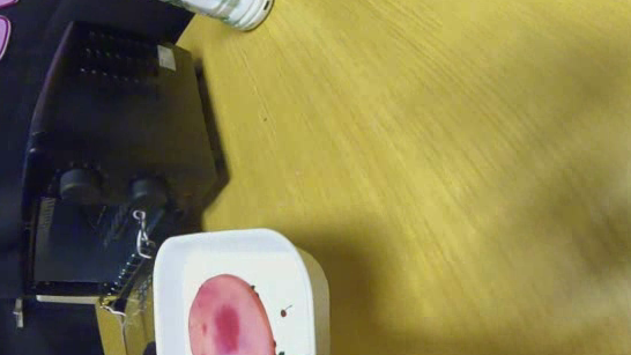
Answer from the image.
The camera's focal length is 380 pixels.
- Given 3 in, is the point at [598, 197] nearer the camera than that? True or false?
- false
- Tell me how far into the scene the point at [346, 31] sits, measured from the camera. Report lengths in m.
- 0.285 m
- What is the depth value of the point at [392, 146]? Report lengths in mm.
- 236 mm
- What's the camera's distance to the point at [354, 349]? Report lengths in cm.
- 22.9 cm
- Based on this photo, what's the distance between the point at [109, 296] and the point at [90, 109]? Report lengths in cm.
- 32.4 cm
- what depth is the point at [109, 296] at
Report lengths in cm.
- 45.6 cm
